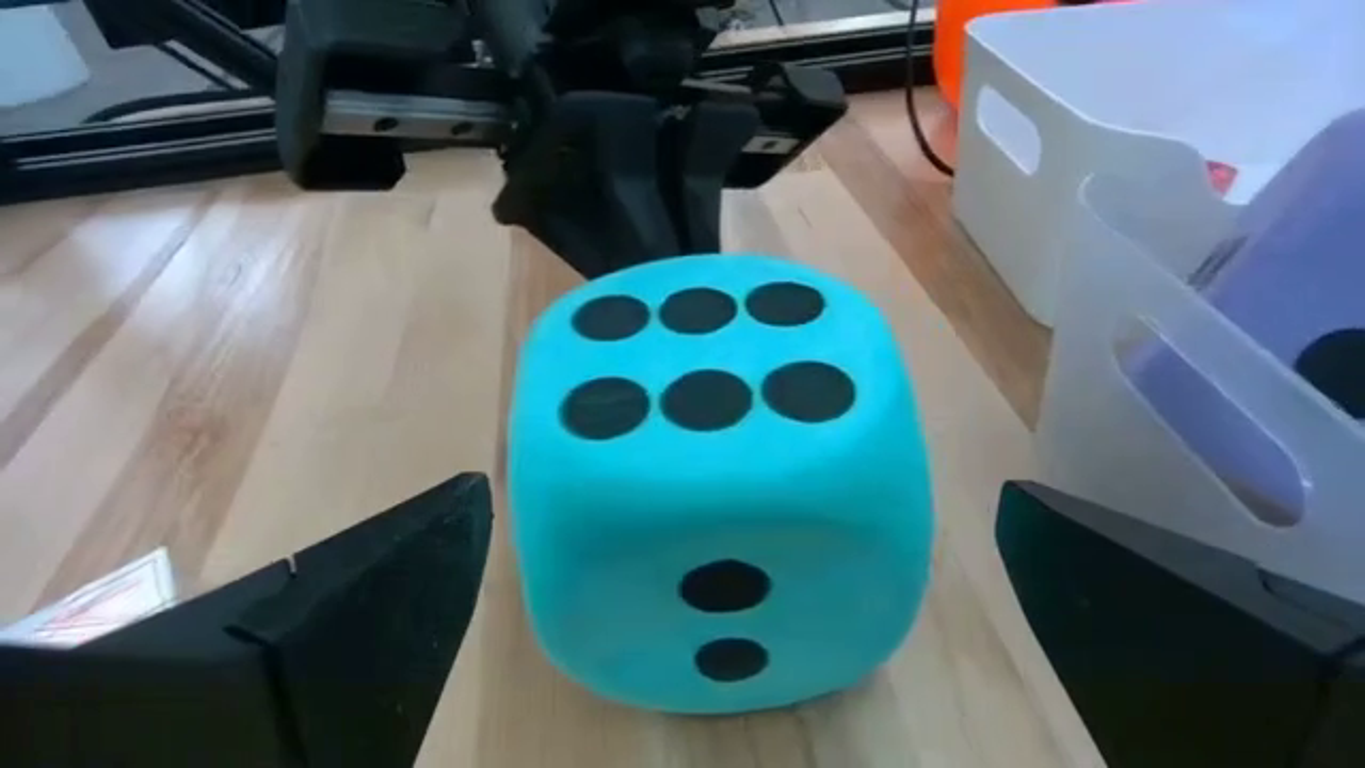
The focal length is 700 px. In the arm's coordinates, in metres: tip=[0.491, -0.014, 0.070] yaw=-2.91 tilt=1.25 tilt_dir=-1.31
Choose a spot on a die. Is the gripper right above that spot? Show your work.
Die: pixel (662, 579)
Where the gripper would land: (753, 574)
Error right in the image ≈ -0.016 m
Error up in the image ≈ -0.002 m
Image right, in the arm's axes = (cos(yaw), sin(yaw)) = (cos(-2.91), sin(-2.91)) = (-0.973, -0.230)
Image up, in the arm's axes = (-sin(yaw), cos(yaw)) = (0.230, -0.973)
Move = error right × image right + error up × image up = -0.016 × (-0.973, -0.230) + (-0.002) × (0.230, -0.973) = (0.015, 0.006) m
New position = tip + move = (0.491, -0.014) + (0.015, 0.006) = (0.506, -0.008) m
Distance to move = √(0.015² + 0.006²) = 0.016 m
Lined up (within 0.02 m)? 0.016 < 0.02, so yes
